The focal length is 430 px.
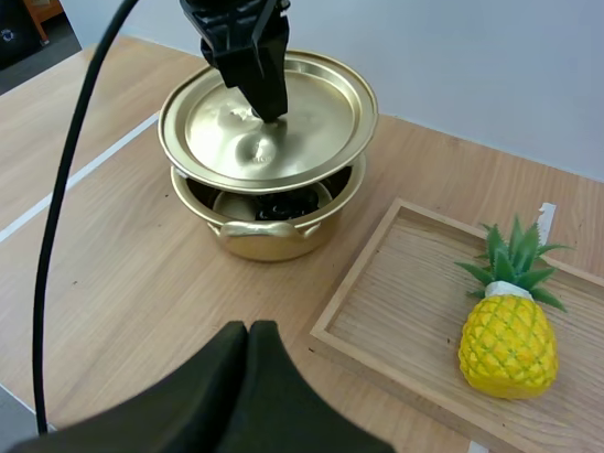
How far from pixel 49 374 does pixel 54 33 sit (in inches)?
101.27

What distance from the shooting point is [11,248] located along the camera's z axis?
1.306 feet

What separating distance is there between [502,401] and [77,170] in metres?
0.461

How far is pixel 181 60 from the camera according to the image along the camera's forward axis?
2.023 feet

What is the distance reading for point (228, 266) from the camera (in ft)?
1.249

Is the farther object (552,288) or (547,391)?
(552,288)

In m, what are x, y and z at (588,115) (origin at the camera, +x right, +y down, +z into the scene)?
(0.272, -0.106, 0.404)

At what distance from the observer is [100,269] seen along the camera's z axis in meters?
0.380

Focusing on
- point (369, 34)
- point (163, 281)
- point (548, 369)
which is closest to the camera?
point (548, 369)

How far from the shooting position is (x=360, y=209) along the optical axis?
42.2 centimetres

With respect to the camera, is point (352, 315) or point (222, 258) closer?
point (352, 315)

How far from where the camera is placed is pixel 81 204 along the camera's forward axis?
17.05 inches

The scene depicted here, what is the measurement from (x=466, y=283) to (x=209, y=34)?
0.890 ft

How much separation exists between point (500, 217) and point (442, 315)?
137 mm

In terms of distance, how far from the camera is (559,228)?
0.402m

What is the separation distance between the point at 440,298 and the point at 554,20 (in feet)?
0.849

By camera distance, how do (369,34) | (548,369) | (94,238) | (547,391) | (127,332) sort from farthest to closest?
(369,34)
(94,238)
(127,332)
(547,391)
(548,369)

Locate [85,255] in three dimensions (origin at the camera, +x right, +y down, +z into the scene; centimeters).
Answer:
(-20.1, 2.7, 39.2)

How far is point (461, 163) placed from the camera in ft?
1.518

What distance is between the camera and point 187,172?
1.016 ft

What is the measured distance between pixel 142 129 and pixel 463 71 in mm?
369

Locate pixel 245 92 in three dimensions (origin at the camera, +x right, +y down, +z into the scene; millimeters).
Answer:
(-37, -88, 277)

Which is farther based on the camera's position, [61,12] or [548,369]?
[61,12]
